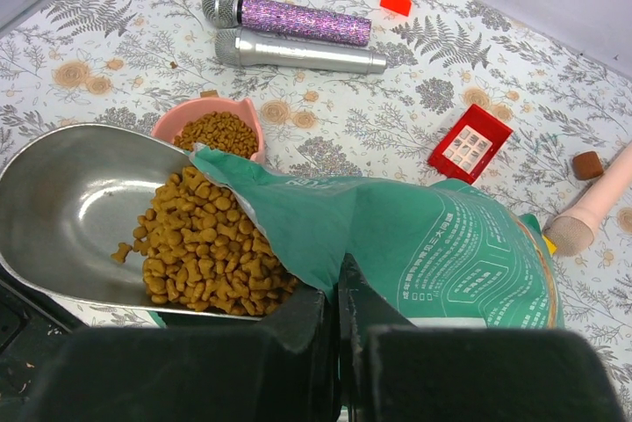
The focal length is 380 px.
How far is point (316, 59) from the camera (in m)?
0.520
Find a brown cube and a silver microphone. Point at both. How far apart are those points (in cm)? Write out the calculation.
Brown cube: pixel (587, 163), depth ≈ 49.8 cm
Silver microphone: pixel (246, 48), depth ≈ 50.0 cm
Gap across the image ≈ 47.6 cm
Depth gap = 50.0 − 49.8 = 0.2 cm
Distance = √(gap across the image² + depth gap²) = √(47.6² + 0.2²) = 47.6 cm
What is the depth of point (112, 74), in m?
0.514
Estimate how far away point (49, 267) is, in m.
0.173
